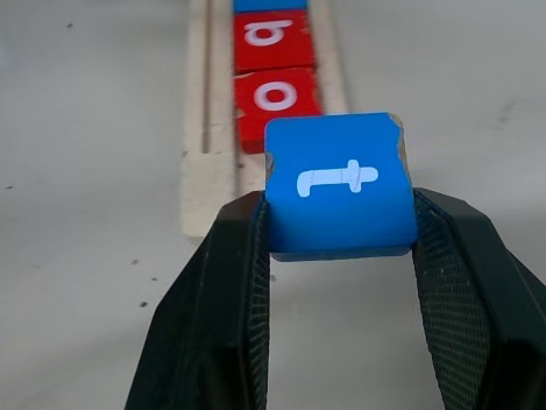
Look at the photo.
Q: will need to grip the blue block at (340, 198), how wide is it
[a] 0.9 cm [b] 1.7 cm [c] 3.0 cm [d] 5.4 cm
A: [c] 3.0 cm
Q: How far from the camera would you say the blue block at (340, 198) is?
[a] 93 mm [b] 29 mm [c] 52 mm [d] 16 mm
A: [a] 93 mm
